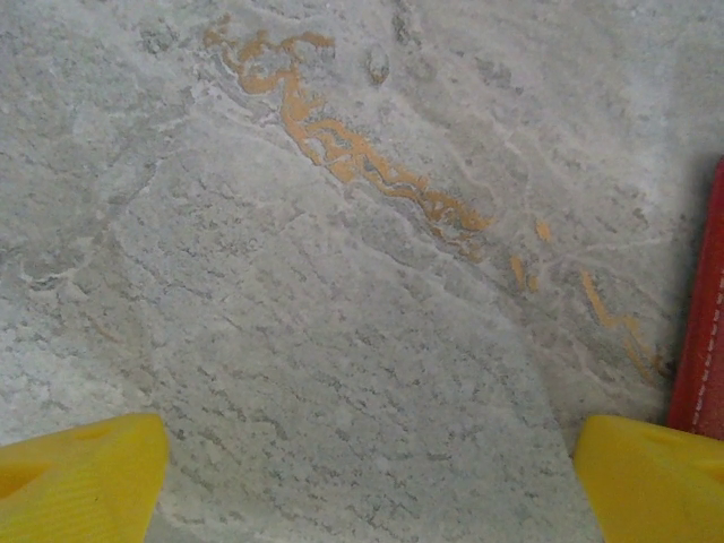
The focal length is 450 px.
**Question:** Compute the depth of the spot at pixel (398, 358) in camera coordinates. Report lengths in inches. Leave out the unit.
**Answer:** 3.7

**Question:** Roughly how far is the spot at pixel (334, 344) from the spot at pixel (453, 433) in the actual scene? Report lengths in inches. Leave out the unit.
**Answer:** 1.3

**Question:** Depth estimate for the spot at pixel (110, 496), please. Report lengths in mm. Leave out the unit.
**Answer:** 75

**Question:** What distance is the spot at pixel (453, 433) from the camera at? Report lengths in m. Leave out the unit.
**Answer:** 0.095

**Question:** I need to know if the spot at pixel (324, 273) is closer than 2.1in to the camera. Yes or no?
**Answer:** no

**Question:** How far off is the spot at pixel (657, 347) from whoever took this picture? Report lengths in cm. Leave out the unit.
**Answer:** 9.0

